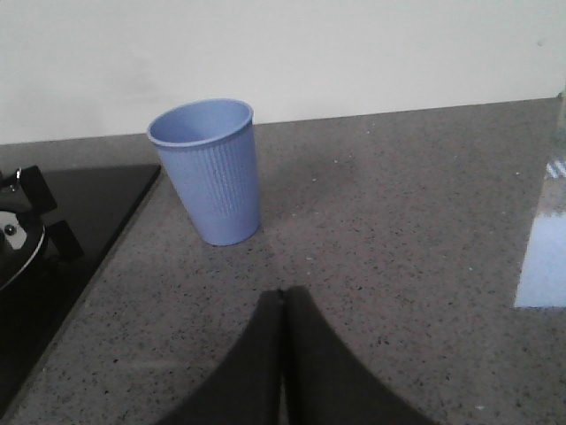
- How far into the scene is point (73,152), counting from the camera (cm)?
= 56.8
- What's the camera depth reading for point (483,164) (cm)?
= 42.4
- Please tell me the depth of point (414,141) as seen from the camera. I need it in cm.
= 47.7
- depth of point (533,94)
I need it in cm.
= 52.2
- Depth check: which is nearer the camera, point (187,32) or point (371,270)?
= point (371,270)
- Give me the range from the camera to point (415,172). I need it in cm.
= 42.8
